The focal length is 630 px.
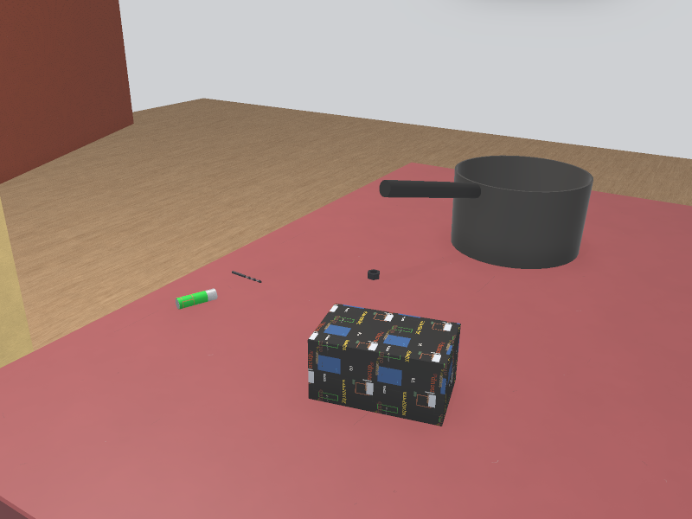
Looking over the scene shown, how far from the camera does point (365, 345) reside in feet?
1.890

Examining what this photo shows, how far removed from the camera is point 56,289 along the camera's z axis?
2546 mm

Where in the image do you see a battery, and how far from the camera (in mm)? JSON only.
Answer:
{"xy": [195, 298], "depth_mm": 781}

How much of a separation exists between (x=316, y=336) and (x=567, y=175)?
58.7cm

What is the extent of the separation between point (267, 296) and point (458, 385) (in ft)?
0.946

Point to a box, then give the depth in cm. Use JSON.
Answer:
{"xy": [384, 362], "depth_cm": 56.9}

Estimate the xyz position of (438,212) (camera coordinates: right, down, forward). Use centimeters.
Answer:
(16.3, -8.4, 112.1)

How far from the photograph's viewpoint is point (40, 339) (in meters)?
2.188

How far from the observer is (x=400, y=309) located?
784 mm

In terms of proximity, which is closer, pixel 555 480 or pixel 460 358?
pixel 555 480

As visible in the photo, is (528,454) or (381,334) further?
(381,334)

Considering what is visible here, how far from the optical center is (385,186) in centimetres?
79.0

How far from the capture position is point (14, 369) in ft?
2.143

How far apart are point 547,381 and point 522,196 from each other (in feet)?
0.986

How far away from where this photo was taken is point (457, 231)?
0.954 m

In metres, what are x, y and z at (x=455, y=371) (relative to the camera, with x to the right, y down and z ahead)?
(0.109, 0.111, 0.628)

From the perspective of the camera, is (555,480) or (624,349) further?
(624,349)

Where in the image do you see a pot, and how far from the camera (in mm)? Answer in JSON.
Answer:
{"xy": [511, 214], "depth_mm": 871}

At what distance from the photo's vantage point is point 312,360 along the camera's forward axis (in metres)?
0.593

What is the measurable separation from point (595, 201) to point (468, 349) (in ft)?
2.042
